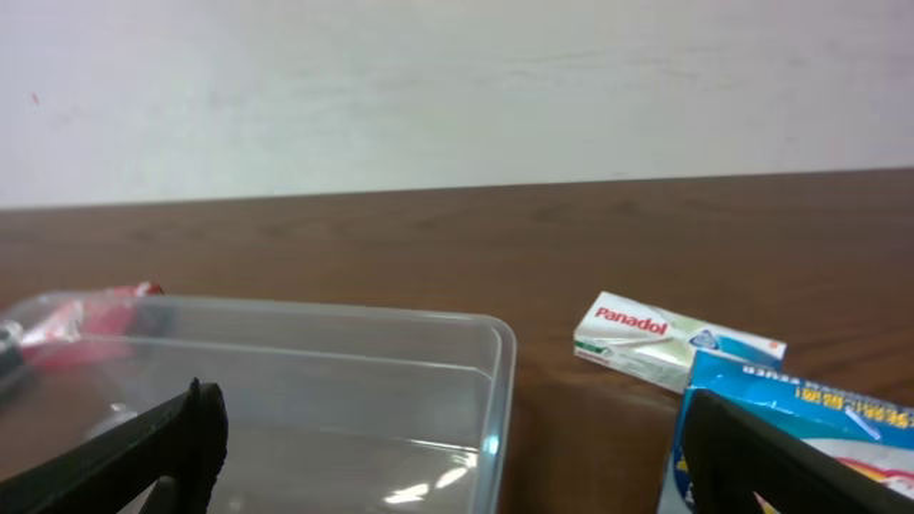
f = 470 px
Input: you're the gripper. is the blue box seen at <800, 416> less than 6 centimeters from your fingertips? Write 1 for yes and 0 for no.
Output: 0
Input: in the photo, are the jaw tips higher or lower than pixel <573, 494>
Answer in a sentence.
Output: The jaw tips are higher in the photo.
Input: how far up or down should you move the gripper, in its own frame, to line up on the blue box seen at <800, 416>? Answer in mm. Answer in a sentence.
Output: In the gripper's frame, the vertical correction needed to align with the blue box seen at <800, 416> is 47 millimeters down.
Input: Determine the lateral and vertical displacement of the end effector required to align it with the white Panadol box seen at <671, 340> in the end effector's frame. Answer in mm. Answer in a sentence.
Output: To line the gripper up with the white Panadol box seen at <671, 340> in its own frame, it should move 142 millimeters right and 105 millimeters down.
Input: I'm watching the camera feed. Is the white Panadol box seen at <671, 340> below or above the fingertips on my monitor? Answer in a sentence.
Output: The white Panadol box seen at <671, 340> appears above the fingertips in the picture.
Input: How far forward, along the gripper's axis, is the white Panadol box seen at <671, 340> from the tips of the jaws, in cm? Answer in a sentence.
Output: Ignoring sideways offset, the white Panadol box seen at <671, 340> is ahead of the fingertips along the tool axis by 18.1 centimeters.
